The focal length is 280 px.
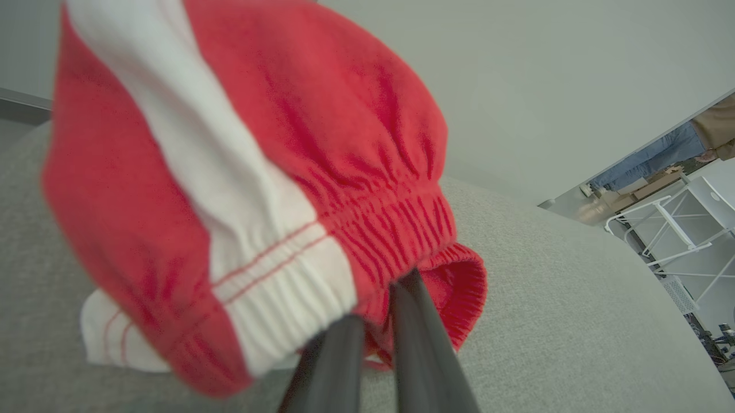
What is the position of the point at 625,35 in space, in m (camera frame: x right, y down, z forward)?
(0.394, -0.295, 0.414)

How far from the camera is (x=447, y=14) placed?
0.366 metres

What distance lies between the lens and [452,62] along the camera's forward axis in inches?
16.20

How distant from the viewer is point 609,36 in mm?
413

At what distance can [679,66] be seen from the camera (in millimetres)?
447

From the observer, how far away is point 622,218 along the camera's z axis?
85.57 inches

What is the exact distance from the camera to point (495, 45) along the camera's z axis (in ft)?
1.311

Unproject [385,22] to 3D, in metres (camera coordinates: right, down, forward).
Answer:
(0.022, -0.263, 0.360)

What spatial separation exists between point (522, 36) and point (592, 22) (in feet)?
0.358

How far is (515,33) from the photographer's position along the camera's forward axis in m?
0.391

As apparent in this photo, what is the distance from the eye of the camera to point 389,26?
0.365 metres

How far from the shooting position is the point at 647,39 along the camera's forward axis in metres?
0.420

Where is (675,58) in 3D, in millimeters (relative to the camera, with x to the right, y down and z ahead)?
(509, -279, 438)
